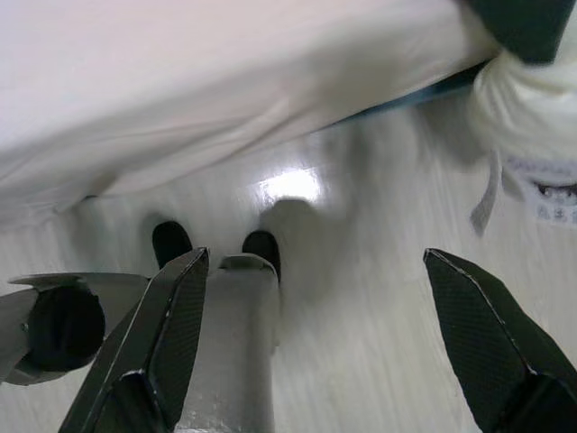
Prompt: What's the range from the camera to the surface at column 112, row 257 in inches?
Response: Looks like 25.7 in.

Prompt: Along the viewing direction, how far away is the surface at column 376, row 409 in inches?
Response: 26.4 in.

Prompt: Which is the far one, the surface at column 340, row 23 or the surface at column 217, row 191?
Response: I'd go with the surface at column 217, row 191.

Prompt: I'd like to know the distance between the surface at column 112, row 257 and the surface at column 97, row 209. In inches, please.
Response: roughly 3.5 in

